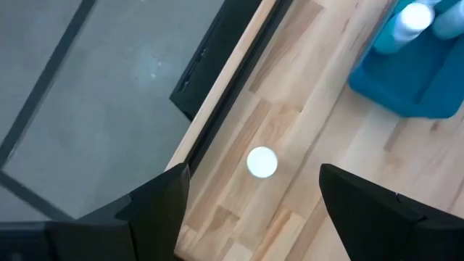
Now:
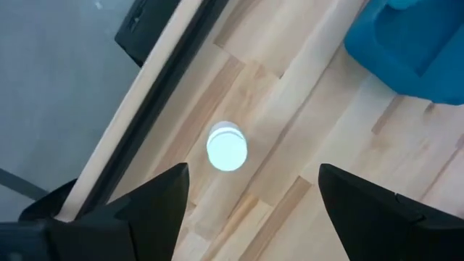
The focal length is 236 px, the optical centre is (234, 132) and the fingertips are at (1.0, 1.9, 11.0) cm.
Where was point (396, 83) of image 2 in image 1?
[397, 107]
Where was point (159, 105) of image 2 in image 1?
[211, 135]
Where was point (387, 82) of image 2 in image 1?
[390, 107]
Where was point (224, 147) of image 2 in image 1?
[261, 161]
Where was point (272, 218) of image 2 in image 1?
[305, 230]
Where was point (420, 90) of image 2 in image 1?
[419, 111]
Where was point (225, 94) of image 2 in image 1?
[258, 127]
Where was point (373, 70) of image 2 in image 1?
[376, 100]
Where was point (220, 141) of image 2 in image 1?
[257, 155]
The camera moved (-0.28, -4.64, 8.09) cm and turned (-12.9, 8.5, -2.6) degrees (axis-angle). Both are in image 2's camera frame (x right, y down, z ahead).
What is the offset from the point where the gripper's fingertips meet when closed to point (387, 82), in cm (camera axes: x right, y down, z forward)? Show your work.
Match in image 1: (390, 107)
Lens distortion: small
With the camera's turn undone = (390, 107) rotated by (12.9, -8.5, 2.6) degrees = (351, 62)
Shift in x = 351 − 387 = -36 px
Pixels from centre = 351 − 234 = 117 px
Depth = (focal length × move right − pixels from centre × move ahead) ÷ shift = (236 × (-0.28) − 117 × 8.09) ÷ (-36) = (-66.08 − 946.53) ÷ (-36) = -1012.61 ÷ (-36) = 28.1 cm
Right of the camera ≈ 18.5 cm
Down from the camera ≈ -6.1 cm
From the fingertips = (right, down, depth) − fingertips = (18.5, -6.1, 28.1) − (1.0, 1.9, 11.0) = (17.5, -8.0, 17.1) cm
Between the fingers? no
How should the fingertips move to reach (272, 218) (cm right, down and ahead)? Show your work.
Match in image 1: (305, 230)
Lens distortion: small
With the camera's turn undone = (305, 230) rotated by (12.9, -8.5, 2.6) degrees = (262, 172)
Shift in y = 172 − 218 = -46 px
Pixels from centre = 172 − 132 = 40 px
Depth = (focal length × move down − pixels from centre × move ahead) ÷ shift = (236 × (-4.64) − 40 × 8.09) ÷ (-46) = (-1095.04 − 323.6) ÷ (-46) = -1418.64 ÷ (-46) = 30.8 cm
Right of the camera = (x − centre x) × depth ÷ focal length = (272 − 234) × 30.8 ÷ 236 = 5.0 cm
Down from the camera = (y − centre y) × depth ÷ focal length = (218 − 132) × 30.8 ÷ 236 = 11.2 cm
From the fingertips = (right, down, depth) − fingertips = (5.0, 11.2, 30.8) − (1.0, 1.9, 11.0) = (4.0, 9.3, 19.8) cm
Between the fingers? no
